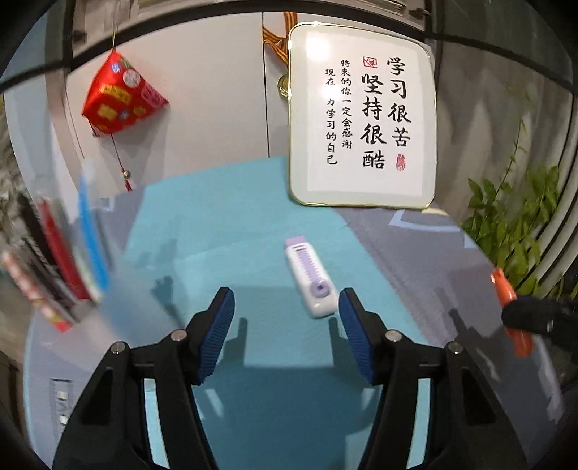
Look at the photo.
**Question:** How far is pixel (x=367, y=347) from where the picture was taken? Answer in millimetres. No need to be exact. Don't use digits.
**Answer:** Seventy-four millimetres

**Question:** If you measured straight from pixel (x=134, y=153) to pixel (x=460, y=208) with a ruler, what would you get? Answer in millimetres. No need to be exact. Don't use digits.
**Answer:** One thousand fifteen millimetres

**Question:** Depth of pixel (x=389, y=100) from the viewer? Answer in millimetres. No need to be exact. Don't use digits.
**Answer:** Two hundred eleven millimetres

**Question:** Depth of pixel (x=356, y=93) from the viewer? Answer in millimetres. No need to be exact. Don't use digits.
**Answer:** Two hundred eleven millimetres

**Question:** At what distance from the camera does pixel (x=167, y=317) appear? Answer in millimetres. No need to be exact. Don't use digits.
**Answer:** One hundred fifty-four millimetres

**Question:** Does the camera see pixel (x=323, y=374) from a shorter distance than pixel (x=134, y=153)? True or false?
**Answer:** True

